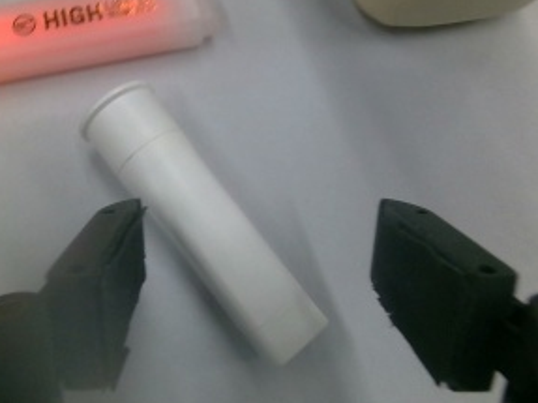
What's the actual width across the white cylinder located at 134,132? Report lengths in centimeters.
About 2.0 cm.
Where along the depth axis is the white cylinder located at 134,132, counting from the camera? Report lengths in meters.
About 0.113 m.
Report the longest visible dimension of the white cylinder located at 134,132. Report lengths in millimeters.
About 87 mm.
